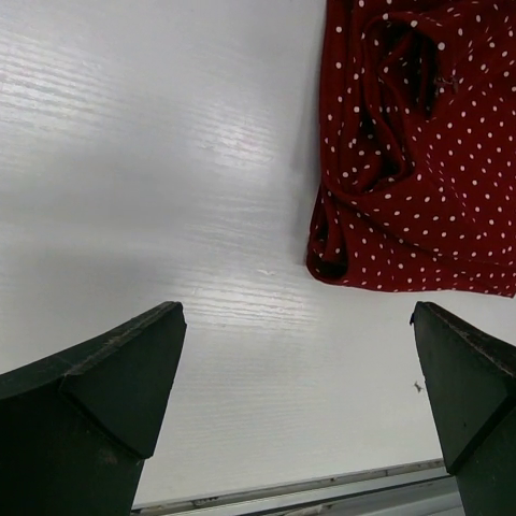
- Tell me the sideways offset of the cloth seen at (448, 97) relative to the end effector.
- Right by 0.085 m.
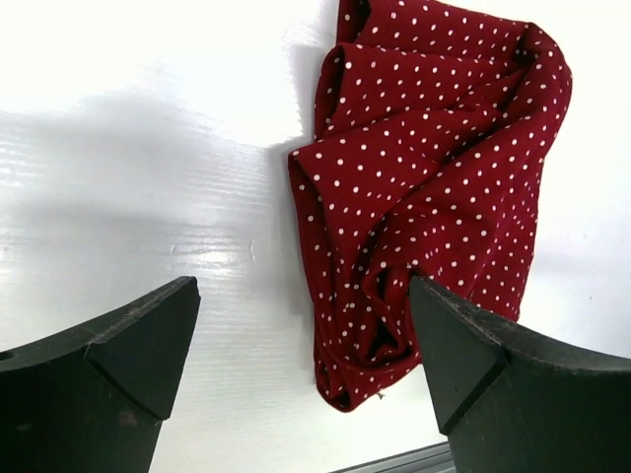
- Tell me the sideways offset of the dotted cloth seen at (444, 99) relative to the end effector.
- Right by 0.085 m.
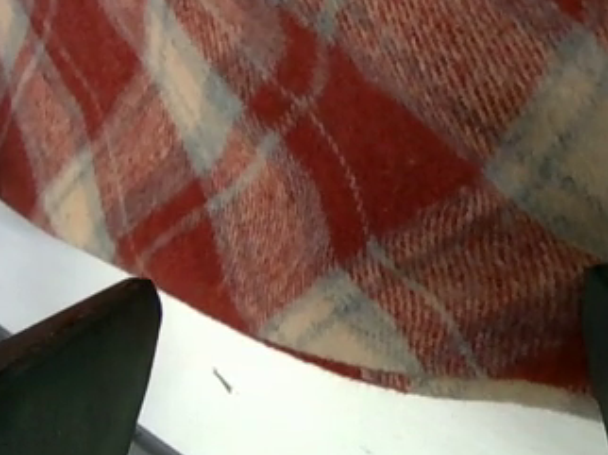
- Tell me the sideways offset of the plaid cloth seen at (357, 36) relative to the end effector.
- Left by 0.003 m.
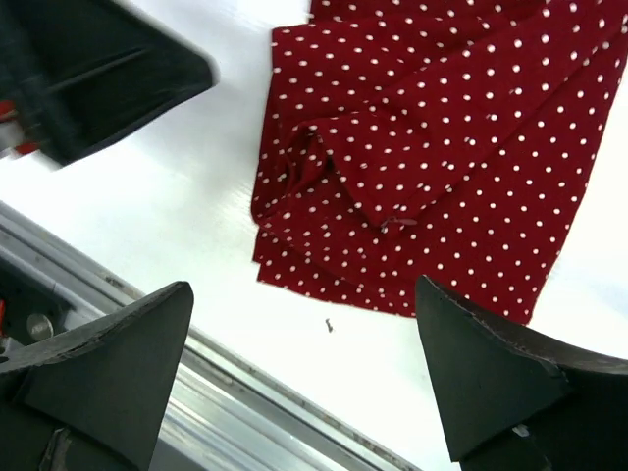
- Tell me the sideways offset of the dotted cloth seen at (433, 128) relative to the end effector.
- Right by 0.078 m.
